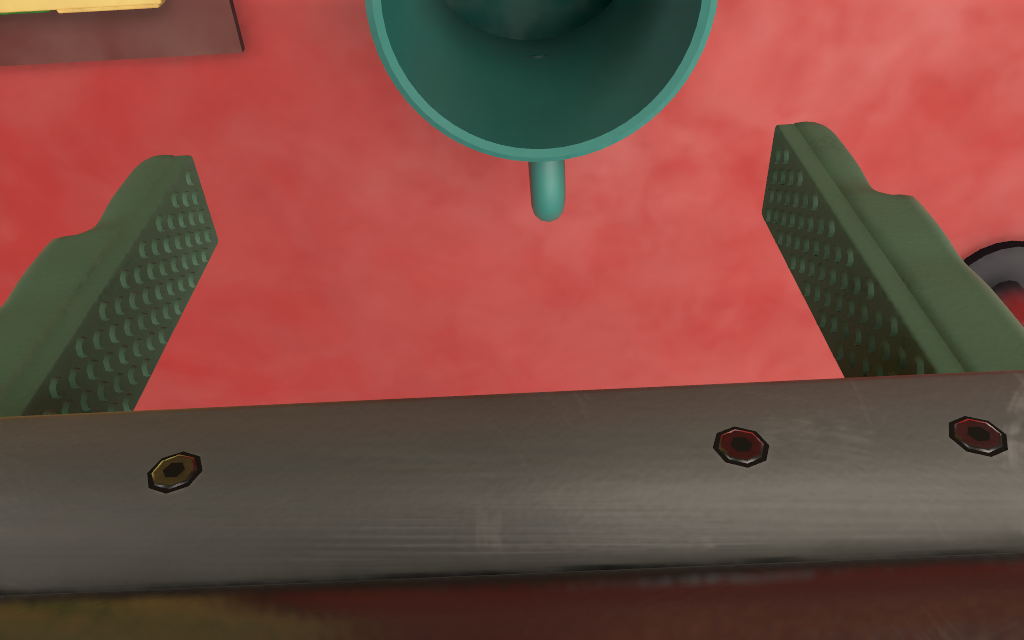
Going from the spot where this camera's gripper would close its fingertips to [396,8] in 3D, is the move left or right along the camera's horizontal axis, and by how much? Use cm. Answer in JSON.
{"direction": "left", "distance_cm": 2.7}

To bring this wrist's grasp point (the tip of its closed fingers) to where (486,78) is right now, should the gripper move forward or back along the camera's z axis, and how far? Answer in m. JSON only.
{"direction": "forward", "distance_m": 0.103}

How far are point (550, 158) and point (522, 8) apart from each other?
8.7 centimetres

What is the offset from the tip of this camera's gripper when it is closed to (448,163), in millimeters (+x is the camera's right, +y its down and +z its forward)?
(-21, -37, 173)

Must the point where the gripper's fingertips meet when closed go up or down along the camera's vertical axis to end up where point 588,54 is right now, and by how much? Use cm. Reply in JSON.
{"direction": "up", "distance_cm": 6.3}

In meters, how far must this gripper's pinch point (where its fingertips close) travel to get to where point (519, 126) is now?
0.088

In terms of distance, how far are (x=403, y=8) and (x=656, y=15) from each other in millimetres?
76

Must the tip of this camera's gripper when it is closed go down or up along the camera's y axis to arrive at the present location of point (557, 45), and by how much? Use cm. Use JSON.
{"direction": "up", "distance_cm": 7.1}

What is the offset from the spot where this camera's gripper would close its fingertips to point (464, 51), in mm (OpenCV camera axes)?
(-11, -63, 110)

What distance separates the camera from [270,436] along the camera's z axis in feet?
0.249

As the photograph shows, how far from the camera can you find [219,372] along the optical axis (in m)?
0.403

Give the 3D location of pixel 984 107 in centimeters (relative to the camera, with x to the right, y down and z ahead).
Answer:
(18.8, -8.4, 32.5)

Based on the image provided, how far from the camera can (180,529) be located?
0.068 metres

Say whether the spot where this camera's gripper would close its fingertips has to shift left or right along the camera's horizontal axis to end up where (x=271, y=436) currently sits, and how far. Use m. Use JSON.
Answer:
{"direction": "left", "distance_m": 0.017}

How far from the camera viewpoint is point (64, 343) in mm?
111

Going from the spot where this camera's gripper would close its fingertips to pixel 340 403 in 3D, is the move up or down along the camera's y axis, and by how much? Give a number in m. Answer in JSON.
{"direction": "down", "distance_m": 0.035}

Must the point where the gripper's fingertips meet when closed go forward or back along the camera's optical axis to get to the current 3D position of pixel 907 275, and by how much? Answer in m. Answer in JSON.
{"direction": "back", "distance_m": 0.049}

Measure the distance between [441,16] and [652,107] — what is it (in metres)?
0.092

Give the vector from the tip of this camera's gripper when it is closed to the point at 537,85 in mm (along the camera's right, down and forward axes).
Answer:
(14, -50, 106)

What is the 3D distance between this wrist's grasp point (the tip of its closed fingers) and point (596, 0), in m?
0.159
